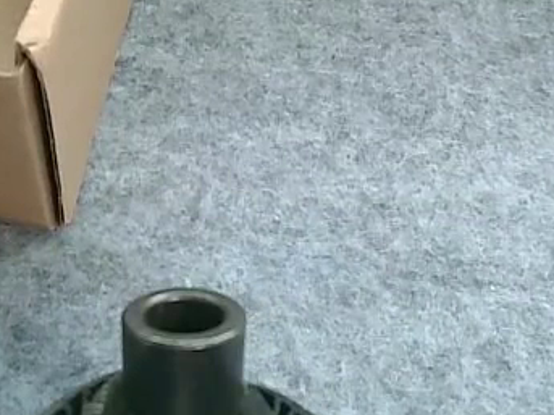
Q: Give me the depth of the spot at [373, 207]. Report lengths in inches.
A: 8.6 inches
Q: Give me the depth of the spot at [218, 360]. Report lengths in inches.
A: 4.0 inches
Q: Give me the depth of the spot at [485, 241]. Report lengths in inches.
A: 8.5 inches
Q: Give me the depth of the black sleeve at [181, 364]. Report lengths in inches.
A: 4.0 inches
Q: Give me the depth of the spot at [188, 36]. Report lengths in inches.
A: 9.6 inches
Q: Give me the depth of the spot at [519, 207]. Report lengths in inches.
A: 8.9 inches
